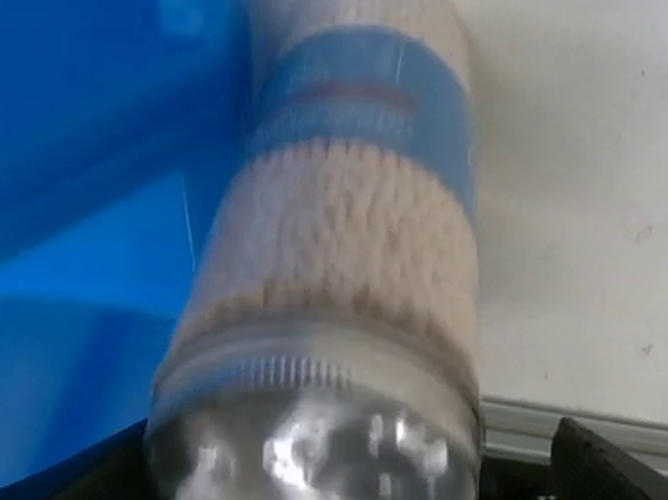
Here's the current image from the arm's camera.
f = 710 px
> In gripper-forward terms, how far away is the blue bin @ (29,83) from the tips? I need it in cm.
Still 4.2 centimetres.
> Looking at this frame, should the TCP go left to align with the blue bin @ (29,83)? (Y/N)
Y.
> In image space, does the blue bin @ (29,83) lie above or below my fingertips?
In the image, the blue bin @ (29,83) is above the fingertips.
